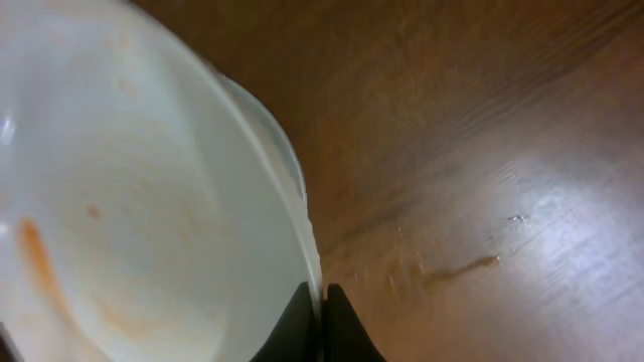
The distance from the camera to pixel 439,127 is 219 mm.
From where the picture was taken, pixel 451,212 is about 226 mm away.
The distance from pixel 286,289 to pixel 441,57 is 181 mm.
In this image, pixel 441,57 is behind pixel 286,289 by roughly 103 mm.
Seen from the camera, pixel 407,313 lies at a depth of 238 mm.
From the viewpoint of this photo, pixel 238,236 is 112 mm away.
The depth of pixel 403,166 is 223 mm.
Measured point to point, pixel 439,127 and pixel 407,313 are 135 mm apart.
